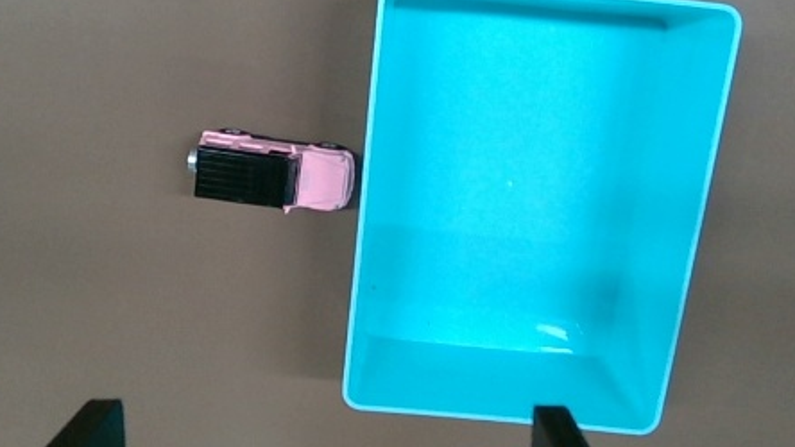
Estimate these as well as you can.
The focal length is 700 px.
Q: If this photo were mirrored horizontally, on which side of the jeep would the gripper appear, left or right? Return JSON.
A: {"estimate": "left"}
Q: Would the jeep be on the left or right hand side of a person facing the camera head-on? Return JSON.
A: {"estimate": "right"}
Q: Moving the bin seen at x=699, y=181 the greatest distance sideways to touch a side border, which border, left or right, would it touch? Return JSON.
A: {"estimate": "left"}
